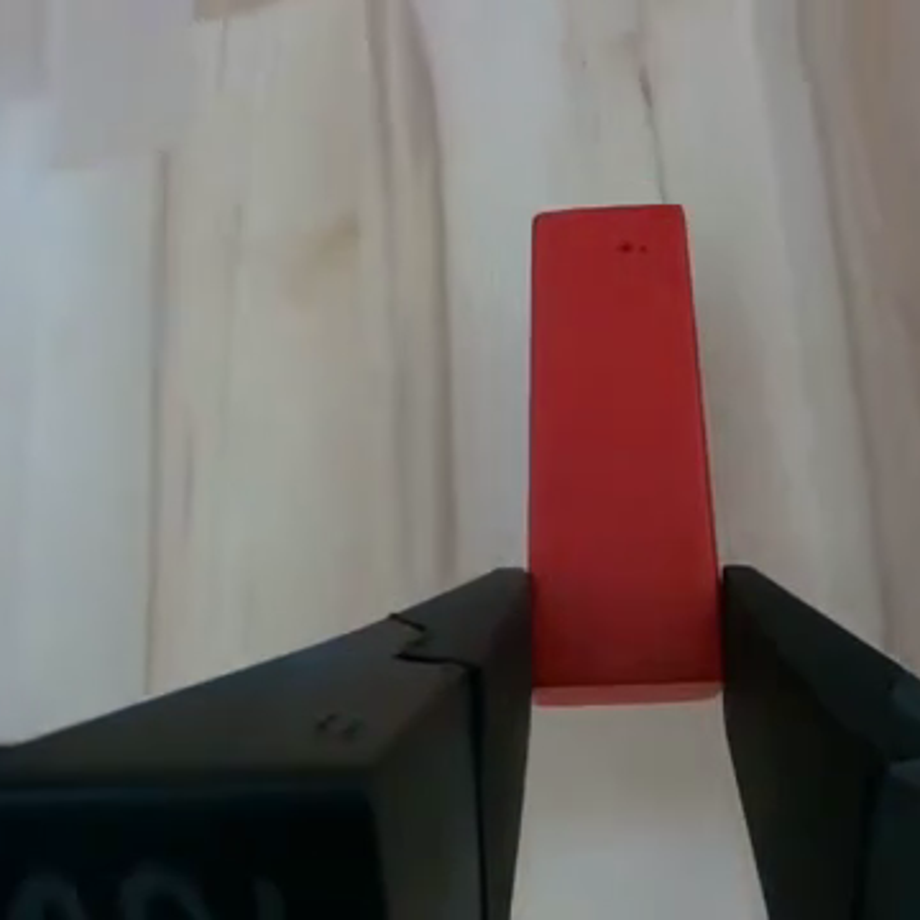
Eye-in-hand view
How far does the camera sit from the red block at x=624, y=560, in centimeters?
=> 10.7 centimeters
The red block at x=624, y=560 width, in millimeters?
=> 24 millimeters
